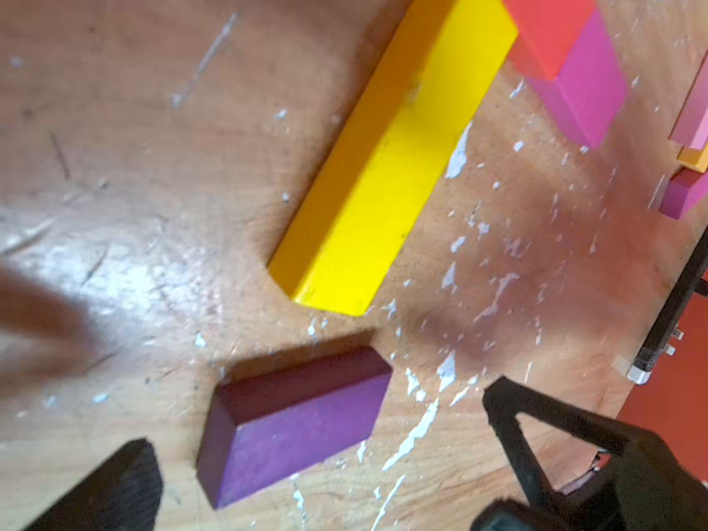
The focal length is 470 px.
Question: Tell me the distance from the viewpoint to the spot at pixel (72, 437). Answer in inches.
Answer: 4.6in.

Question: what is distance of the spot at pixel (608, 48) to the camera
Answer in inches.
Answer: 6.2in.

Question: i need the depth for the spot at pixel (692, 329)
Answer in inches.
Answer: 26.6in.

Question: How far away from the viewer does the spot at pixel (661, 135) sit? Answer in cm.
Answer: 28.2cm.

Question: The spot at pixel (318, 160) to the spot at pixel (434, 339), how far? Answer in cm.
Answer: 11.1cm.

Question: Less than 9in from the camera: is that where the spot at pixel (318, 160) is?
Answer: Yes.

